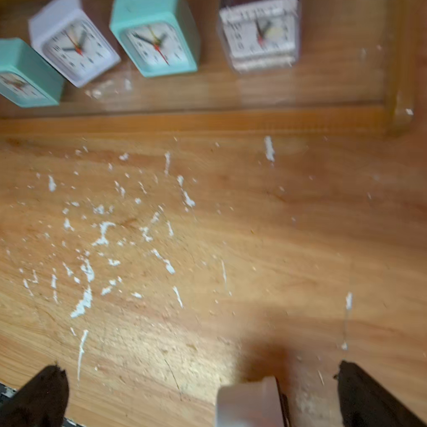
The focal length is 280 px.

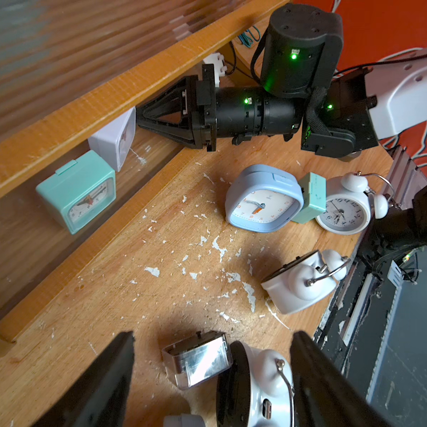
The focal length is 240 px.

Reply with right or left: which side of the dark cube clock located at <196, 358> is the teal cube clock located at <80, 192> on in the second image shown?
left
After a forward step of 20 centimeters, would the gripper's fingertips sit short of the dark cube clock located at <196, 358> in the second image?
no
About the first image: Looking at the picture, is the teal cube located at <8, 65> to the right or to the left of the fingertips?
left
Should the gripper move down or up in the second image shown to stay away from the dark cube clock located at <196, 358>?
up
